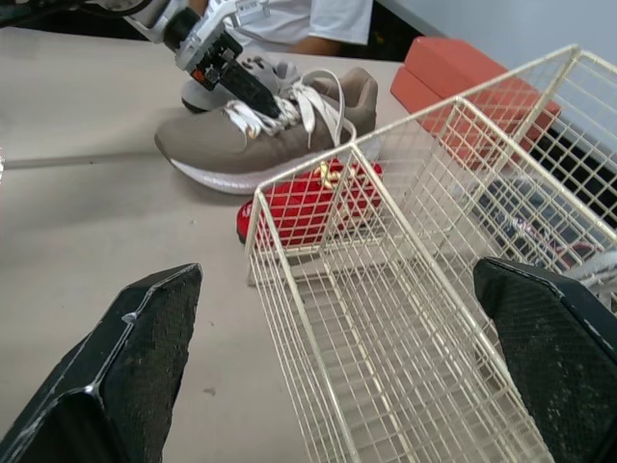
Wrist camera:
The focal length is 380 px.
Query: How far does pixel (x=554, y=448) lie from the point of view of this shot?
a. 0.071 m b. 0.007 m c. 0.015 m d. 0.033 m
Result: a. 0.071 m
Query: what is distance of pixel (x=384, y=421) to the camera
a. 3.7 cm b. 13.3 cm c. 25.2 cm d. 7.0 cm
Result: c. 25.2 cm
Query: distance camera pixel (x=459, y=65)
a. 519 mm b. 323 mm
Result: a. 519 mm
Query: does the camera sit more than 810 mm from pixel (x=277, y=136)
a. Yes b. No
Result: b. No
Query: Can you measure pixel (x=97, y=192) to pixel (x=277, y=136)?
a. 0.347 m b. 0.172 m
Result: b. 0.172 m
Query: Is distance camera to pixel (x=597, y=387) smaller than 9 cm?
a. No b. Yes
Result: b. Yes
